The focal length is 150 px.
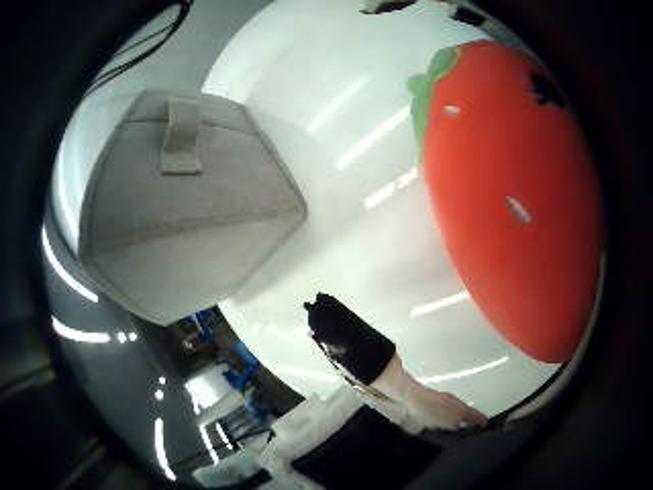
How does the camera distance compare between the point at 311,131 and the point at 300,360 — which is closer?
the point at 311,131

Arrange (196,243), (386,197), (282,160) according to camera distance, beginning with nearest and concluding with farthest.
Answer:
(196,243), (386,197), (282,160)

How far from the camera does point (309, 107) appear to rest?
116 mm

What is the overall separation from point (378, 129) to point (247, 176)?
10.2 centimetres

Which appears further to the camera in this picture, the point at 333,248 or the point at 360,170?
the point at 333,248

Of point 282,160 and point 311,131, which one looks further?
point 282,160

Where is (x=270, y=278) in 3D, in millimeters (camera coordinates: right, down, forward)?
(-73, 50, 199)

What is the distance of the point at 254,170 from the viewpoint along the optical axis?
110 millimetres

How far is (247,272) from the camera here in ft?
0.639

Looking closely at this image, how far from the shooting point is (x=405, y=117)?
0.260ft

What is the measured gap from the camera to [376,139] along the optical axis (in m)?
0.095

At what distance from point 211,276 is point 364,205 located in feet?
0.498

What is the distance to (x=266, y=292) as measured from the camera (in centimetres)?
21.5

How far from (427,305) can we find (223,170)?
0.177 m

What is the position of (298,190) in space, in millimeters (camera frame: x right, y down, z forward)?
(-24, -48, 140)

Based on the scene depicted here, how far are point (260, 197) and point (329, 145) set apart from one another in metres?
0.071

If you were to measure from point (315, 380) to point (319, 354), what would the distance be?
0.093 meters

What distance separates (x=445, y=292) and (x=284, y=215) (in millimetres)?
133

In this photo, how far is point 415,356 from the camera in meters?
0.107

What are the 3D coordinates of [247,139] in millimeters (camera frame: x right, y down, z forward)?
(-76, -103, 126)

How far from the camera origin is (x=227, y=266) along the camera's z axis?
0.129 metres

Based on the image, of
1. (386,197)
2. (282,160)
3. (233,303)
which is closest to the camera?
(386,197)

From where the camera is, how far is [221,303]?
1.266 ft
